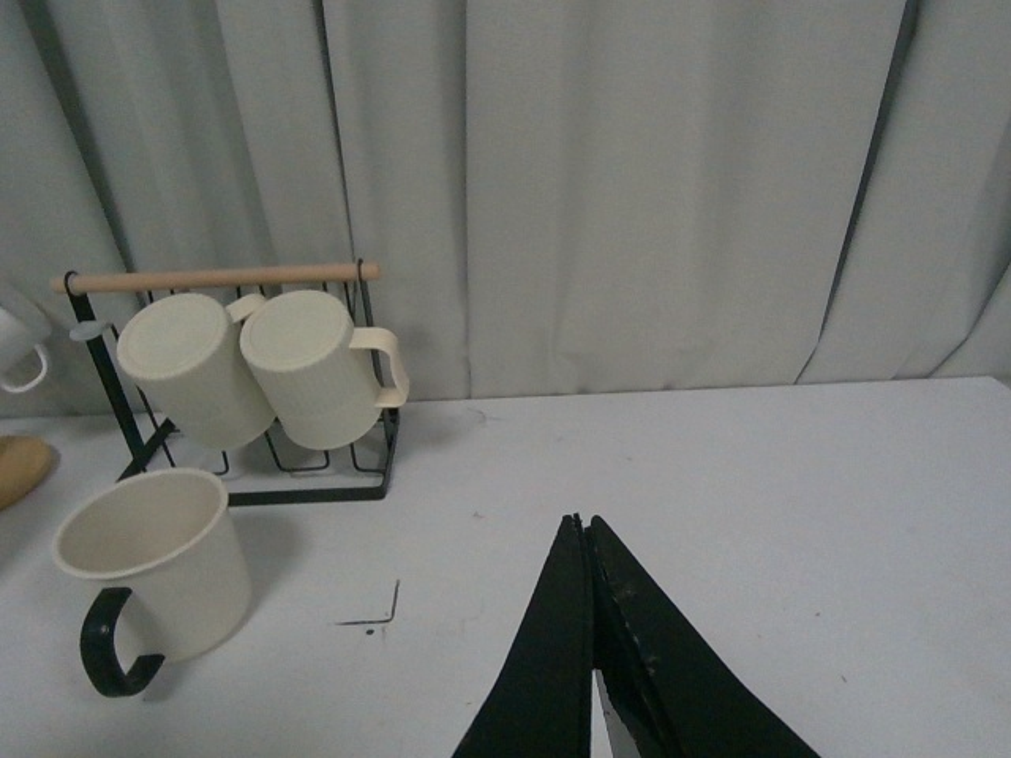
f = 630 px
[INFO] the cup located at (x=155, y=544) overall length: 11.8 centimetres
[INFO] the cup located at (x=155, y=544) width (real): 8.2 centimetres
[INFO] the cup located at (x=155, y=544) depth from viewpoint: 42.2 centimetres
